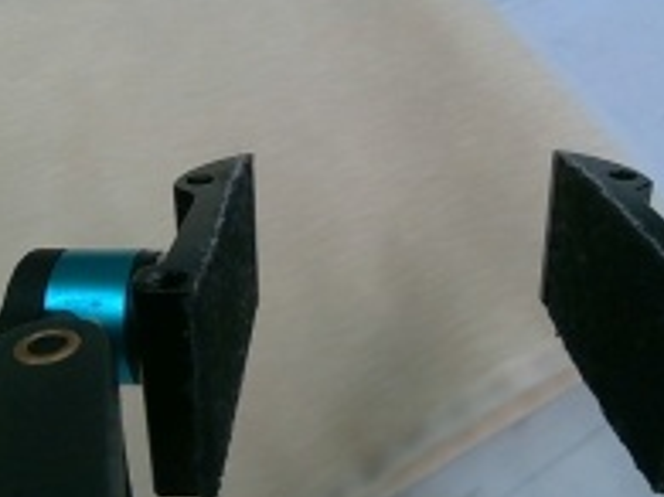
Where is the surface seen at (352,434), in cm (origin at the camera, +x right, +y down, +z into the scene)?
(0.4, 3.9, 15.9)

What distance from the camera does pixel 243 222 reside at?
0.108 m

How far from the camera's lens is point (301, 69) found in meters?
0.208

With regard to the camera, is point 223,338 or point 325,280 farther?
point 325,280

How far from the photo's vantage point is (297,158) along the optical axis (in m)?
0.193

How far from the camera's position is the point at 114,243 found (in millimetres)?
181

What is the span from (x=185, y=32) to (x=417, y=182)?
85mm

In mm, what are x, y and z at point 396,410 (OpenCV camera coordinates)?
(14, 34, 161)

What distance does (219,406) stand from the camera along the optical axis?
3.29 inches

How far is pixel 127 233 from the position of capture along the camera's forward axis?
183 millimetres

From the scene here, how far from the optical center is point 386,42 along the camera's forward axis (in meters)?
0.214

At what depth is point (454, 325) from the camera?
0.171m

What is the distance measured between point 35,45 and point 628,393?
19.2 centimetres

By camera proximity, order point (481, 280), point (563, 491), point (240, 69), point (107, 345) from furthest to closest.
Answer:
point (240, 69) → point (481, 280) → point (563, 491) → point (107, 345)

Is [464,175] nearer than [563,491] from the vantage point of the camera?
No

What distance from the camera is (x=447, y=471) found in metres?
0.155

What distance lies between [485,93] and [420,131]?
0.075 feet

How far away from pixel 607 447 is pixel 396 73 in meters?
0.111

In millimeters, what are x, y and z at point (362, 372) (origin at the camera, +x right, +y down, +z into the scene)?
(7, 27, 166)

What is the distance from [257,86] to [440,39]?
0.184 ft

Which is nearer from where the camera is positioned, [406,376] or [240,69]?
[406,376]

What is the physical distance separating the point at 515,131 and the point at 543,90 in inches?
0.68

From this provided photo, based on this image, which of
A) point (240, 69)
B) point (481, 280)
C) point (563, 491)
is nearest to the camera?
point (563, 491)
